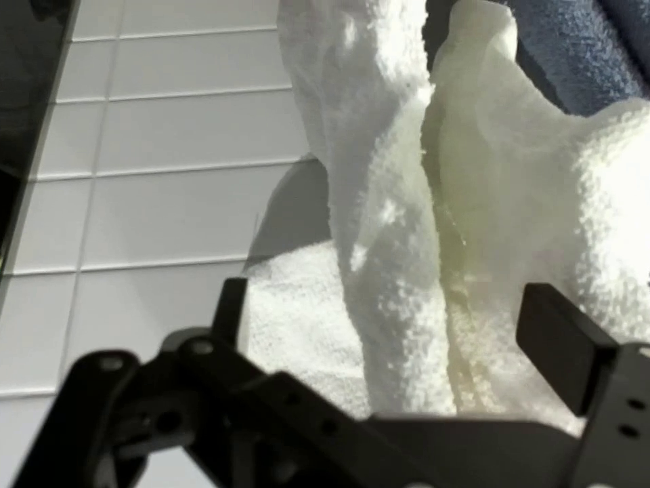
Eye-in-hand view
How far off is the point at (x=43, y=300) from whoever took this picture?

about 26.6 cm

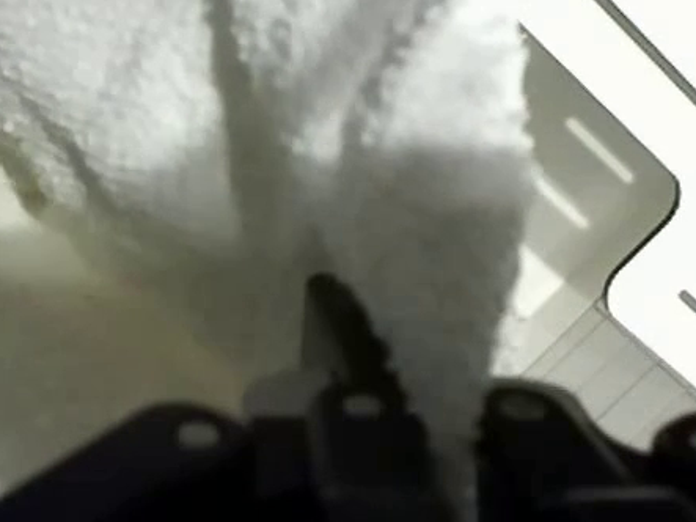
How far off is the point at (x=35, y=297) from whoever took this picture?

about 17.5 cm

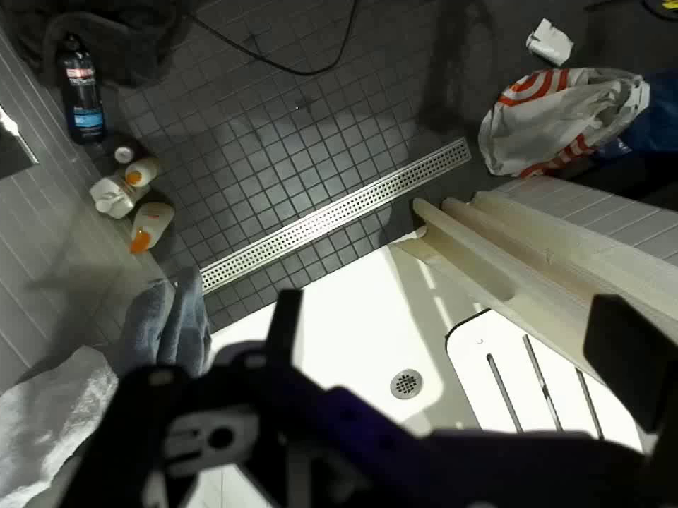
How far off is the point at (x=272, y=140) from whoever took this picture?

about 133.6 cm

